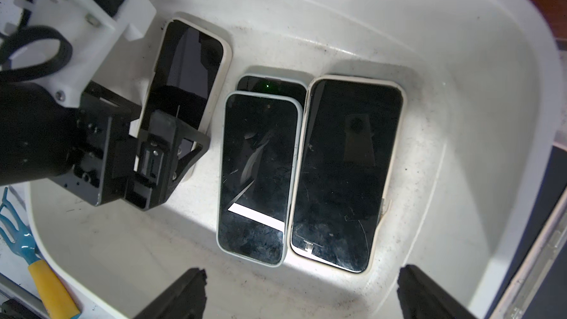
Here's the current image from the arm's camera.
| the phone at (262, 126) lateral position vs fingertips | Left 3.6 centimeters. |
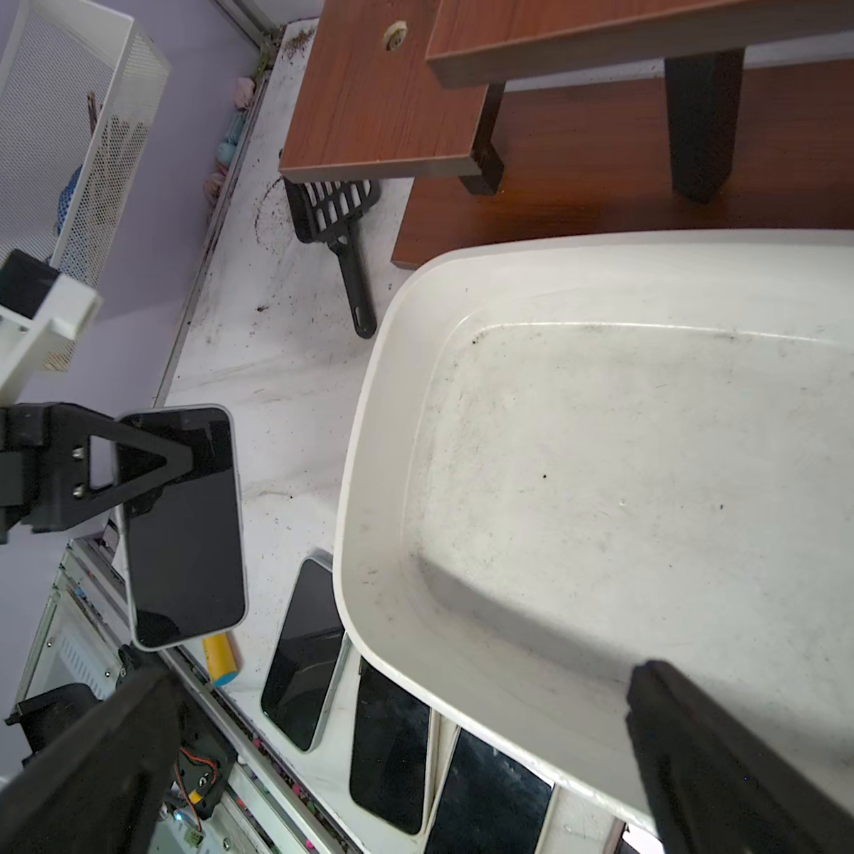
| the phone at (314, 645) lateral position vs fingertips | Left 8.1 centimeters. |
